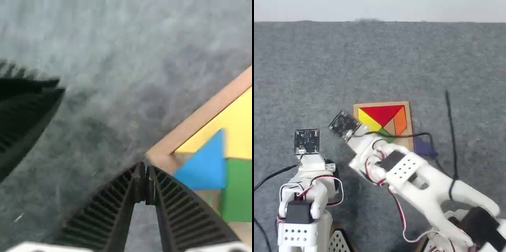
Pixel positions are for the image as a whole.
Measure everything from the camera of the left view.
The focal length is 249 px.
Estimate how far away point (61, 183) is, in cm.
15.2
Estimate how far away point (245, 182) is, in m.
0.15
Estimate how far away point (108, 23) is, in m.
0.17
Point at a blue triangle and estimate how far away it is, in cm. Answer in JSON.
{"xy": [202, 165], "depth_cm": 15.0}
